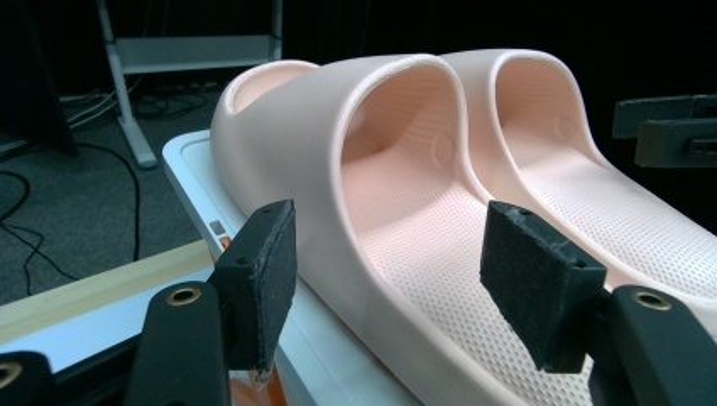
Find the depth of pixel (x=26, y=273).
Answer:
106.9 cm.
What's the z-distance of pixel (x=462, y=119) from the camera?
Answer:
16.9 cm.
Which sits further from the lens, pixel (x=506, y=239) or pixel (x=339, y=264)?
Answer:
Pixel (x=339, y=264).
How much distance separates the camera from pixel (x=379, y=171)?
Answer:
19.7 cm.
how far away is pixel (x=462, y=119) from pixel (x=472, y=203)
Answer:
3.9 cm.
